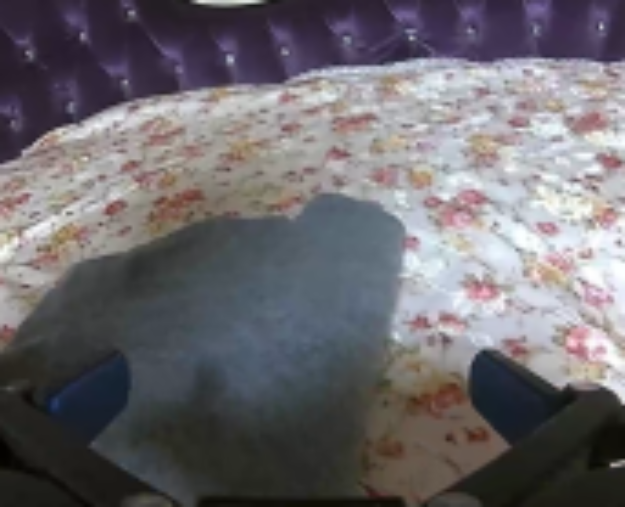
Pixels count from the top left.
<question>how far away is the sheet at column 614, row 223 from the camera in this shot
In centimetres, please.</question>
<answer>32.6 centimeters</answer>
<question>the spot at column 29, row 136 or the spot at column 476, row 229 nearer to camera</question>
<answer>the spot at column 476, row 229</answer>
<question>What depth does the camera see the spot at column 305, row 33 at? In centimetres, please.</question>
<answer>74.9 centimeters</answer>
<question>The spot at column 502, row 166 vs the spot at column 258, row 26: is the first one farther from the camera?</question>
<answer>nope</answer>
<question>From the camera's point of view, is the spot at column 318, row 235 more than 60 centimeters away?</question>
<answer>nope</answer>
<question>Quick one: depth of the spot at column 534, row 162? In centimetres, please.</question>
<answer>41.3 centimeters</answer>
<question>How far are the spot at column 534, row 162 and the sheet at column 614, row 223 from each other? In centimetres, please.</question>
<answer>10.7 centimeters</answer>
